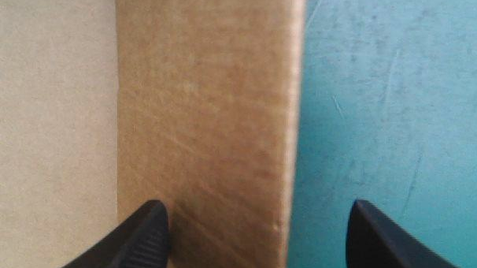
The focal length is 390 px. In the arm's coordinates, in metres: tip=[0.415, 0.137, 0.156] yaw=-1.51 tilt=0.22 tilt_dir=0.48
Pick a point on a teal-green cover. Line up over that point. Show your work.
Teal-green cover: at (401, 126)
Spot straight below the gripper: (255, 228)
Gap right in the image ~ 0.064 m
Gap up in the image ~ 0.022 m
Image right, in the arm's axes = (cos(yaw), sin(yaw)) = (cos(-1.51), sin(-1.51)) = (0.061, -0.998)
Image up, in the arm's axes = (-sin(yaw), cos(yaw)) = (0.998, 0.061)
Move = gap right * image right + gap up * image up = 0.064 * (0.061, -0.998) + 0.022 * (0.998, 0.061) = (0.026, -0.063) m
Goal = tip + move = (0.415, 0.137) + (0.026, -0.063) = (0.441, 0.074) m
Distance to move = sqrt(0.026**2 + (-0.063)**2) = 0.068 m
Already lined up (within 0.02 m)? 0.068 >= 0.02, so no
